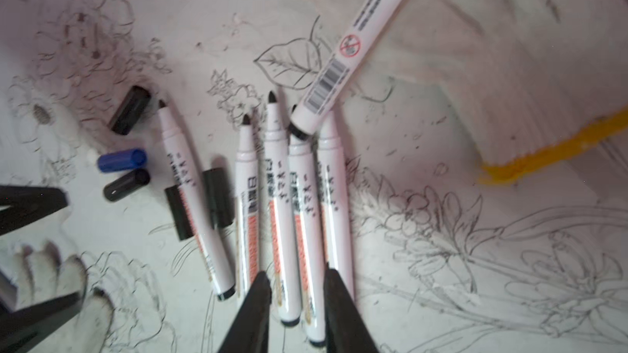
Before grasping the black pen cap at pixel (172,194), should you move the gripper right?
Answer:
no
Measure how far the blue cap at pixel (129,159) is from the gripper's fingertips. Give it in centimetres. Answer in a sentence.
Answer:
From the end effector fingertips to the blue cap at pixel (129,159) it is 15 centimetres.
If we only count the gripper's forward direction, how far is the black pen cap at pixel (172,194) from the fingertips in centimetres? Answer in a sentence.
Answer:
Along the tool axis, the black pen cap at pixel (172,194) sits beyond the tool tip by 7 centimetres.
